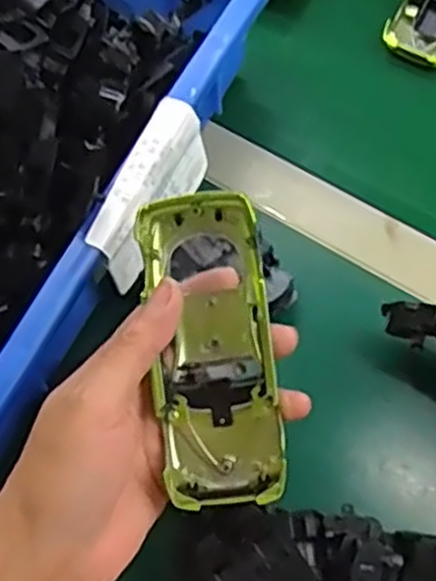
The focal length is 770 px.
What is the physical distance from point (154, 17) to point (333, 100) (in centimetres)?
15.3

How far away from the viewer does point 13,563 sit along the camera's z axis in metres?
0.282

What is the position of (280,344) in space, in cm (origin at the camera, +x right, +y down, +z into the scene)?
(2.8, 2.4, 34.9)

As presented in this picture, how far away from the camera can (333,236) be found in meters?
0.480

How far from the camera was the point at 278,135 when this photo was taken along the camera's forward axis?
53.0 centimetres

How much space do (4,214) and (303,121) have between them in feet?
0.747

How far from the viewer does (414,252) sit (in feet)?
1.536

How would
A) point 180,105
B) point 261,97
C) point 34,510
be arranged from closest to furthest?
point 34,510 → point 180,105 → point 261,97

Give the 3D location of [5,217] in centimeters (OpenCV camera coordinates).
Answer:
(-11.3, -3.9, 41.3)

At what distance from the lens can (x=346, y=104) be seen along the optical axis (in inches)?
21.48

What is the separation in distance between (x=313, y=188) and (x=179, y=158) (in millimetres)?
100

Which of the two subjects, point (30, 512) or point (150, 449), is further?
point (150, 449)

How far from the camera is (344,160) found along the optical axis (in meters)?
0.520

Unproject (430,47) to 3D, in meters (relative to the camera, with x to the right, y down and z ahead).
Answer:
(0.151, -0.172, 0.548)

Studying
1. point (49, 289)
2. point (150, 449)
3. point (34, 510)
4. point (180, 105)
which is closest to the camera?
point (34, 510)

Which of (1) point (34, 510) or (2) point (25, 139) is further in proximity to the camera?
(2) point (25, 139)

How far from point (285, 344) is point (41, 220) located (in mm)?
145

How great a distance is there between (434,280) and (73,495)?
0.879ft

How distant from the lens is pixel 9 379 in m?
0.355

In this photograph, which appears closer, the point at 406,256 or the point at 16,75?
the point at 16,75

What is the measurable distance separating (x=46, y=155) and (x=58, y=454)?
175 millimetres

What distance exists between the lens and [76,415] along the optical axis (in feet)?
0.945

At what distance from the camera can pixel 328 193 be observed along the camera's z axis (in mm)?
491
